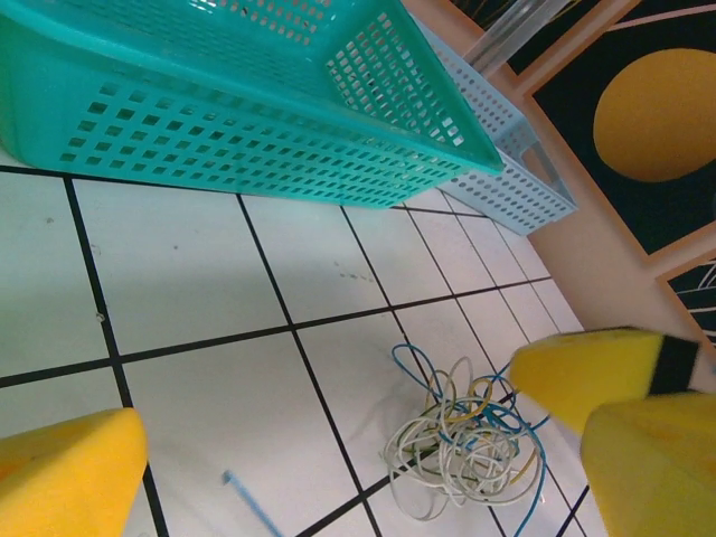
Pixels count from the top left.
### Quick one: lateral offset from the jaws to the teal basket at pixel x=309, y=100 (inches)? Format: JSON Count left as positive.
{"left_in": 0.9}

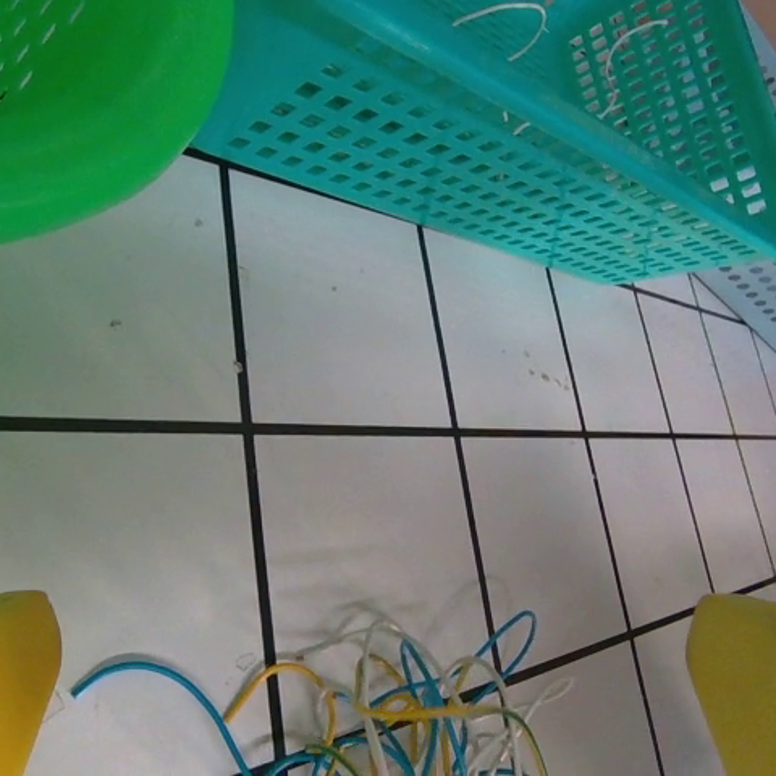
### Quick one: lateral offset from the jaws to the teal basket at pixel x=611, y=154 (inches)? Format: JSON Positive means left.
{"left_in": -2.9}

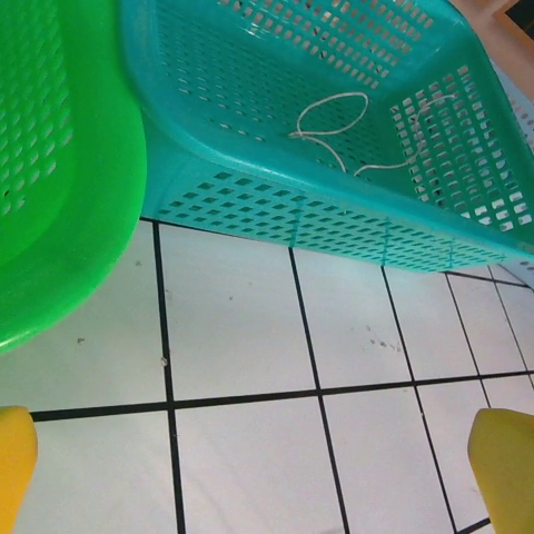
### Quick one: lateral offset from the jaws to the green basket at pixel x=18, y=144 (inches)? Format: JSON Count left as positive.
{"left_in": 3.4}

